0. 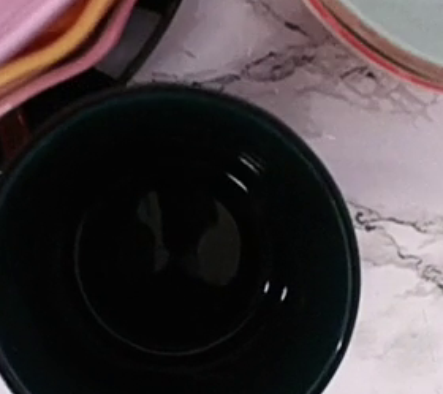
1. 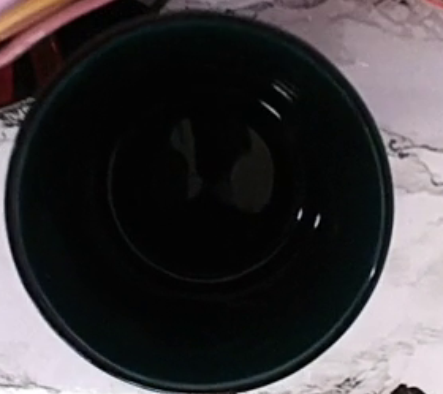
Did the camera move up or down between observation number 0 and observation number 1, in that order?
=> down
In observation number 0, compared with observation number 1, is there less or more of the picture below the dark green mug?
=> less
